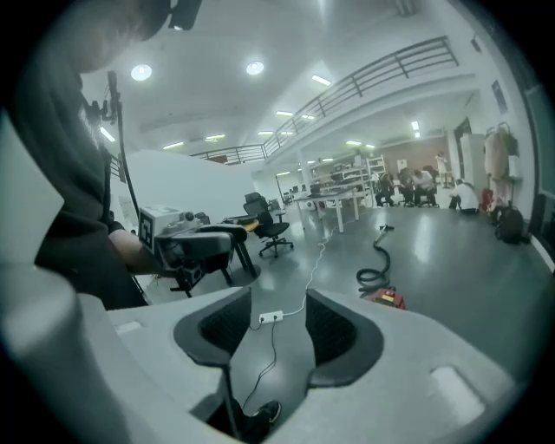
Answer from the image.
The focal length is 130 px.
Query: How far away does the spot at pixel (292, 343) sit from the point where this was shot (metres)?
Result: Around 0.766 metres
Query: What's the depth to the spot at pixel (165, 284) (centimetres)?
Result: Around 207.2 centimetres
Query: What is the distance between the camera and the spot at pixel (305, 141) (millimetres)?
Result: Around 3964 millimetres
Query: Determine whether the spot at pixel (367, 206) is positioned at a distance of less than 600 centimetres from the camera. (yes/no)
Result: Yes
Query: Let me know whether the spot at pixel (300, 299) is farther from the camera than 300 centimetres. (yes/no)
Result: No
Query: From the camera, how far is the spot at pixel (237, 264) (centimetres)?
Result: Around 229.7 centimetres
